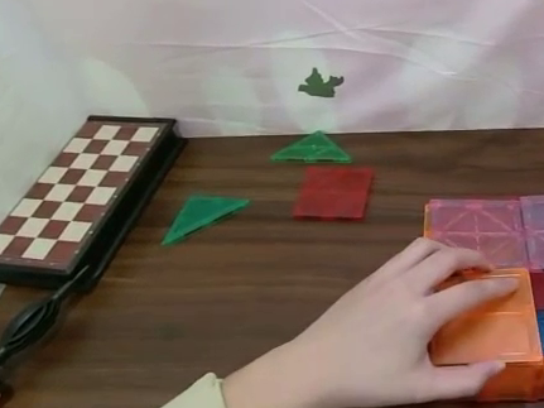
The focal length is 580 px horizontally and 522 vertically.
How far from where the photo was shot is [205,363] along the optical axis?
54.0 cm

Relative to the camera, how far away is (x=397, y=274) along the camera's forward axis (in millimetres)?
365

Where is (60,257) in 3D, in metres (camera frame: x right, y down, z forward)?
(-0.198, 0.057, 0.613)

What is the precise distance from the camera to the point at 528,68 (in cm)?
53.3

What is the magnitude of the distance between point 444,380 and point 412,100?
0.361 meters

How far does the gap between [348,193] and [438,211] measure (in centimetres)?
15.4

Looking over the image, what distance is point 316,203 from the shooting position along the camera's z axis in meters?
0.610

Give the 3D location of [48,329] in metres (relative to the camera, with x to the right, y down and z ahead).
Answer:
(-0.200, 0.128, 0.591)

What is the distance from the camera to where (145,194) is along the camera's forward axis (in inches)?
27.03

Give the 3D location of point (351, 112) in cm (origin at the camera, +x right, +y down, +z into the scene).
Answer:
(8.9, -11.4, 64.7)

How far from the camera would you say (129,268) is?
0.633m

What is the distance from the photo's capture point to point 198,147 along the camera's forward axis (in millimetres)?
751

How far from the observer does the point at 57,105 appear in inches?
28.68

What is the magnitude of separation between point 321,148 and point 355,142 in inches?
1.67

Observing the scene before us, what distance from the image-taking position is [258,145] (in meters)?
0.728
